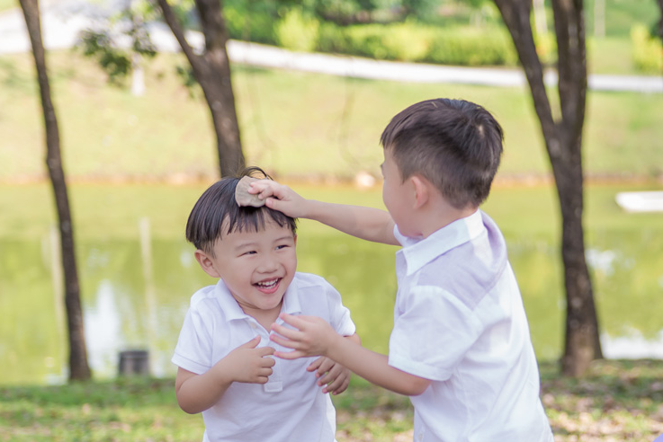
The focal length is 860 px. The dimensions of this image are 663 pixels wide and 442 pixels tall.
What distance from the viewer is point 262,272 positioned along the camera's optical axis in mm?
2578

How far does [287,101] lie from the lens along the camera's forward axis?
3005 centimetres

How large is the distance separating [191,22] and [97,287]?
25.4m

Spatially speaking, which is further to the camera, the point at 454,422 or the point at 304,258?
the point at 304,258

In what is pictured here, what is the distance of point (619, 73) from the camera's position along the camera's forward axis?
36.3 m

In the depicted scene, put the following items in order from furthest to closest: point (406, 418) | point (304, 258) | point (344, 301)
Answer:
1. point (304, 258)
2. point (344, 301)
3. point (406, 418)

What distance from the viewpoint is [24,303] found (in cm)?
1536

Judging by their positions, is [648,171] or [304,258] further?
[648,171]

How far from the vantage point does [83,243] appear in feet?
65.7

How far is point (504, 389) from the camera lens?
7.72 ft

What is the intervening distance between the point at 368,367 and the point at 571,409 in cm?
543

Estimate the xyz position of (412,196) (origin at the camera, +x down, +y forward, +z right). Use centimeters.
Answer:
(-7, 238, 22)

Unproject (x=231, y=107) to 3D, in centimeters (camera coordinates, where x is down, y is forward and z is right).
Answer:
(-105, 792, -92)

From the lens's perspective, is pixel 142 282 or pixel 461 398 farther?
pixel 142 282

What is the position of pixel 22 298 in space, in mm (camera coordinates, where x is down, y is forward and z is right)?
(1432, 15631, -5681)

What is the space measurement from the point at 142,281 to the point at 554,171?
989 cm

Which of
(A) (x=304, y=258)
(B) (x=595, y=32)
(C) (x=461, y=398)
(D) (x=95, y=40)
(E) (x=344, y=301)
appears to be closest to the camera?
(C) (x=461, y=398)

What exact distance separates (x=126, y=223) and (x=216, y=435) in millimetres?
19637

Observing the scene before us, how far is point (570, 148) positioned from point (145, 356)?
586cm

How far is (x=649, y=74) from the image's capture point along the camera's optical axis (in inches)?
1409

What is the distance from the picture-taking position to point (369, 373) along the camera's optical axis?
227 centimetres

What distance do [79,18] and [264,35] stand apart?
790 centimetres

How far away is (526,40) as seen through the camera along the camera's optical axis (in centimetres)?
875
